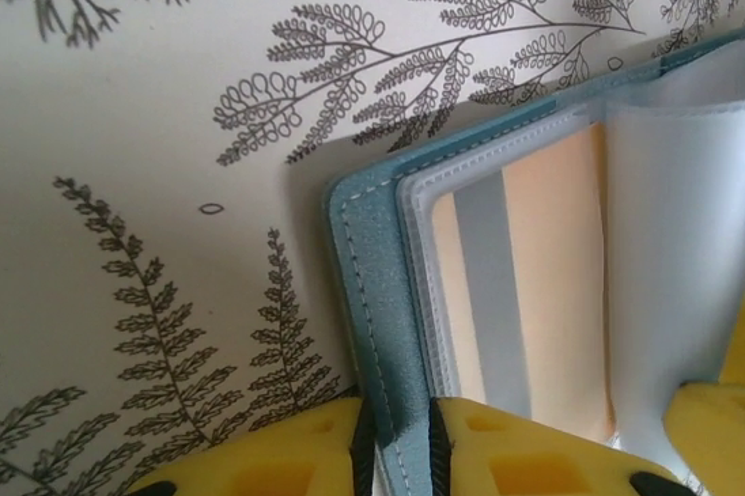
What's the vertical misalignment between the gripper heading and the teal cover at column 369, row 309, seen in the wrist cam? No need to be exact.
=> up: 1 inch
